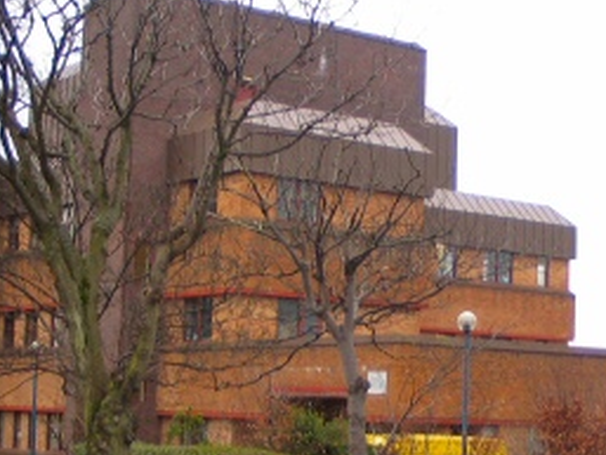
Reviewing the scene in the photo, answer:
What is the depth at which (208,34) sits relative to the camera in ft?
58.6

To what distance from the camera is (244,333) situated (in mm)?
34287

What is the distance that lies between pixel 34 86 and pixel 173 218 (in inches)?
877

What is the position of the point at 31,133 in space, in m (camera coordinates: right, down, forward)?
(-3.41, -1.19, 18.70)

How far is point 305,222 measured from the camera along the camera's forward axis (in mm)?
21978

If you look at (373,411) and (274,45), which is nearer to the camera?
(373,411)

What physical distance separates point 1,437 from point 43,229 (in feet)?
115

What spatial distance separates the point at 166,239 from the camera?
60.1 ft

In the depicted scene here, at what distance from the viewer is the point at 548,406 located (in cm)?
3453

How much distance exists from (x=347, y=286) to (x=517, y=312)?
28.6m

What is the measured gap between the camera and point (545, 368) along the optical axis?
38687 mm

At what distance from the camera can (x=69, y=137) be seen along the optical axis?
69.7 feet

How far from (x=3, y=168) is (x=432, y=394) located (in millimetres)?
19724

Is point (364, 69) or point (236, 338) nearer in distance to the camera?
point (236, 338)

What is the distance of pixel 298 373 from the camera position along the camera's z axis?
37483 mm

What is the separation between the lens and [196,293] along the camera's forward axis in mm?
40053

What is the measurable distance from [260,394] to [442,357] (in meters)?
4.97

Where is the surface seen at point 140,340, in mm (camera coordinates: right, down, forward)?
(-1977, 1390, 17851)

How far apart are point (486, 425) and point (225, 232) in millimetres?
8633

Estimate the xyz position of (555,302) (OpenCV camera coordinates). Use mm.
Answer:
(8956, 2680, 50486)
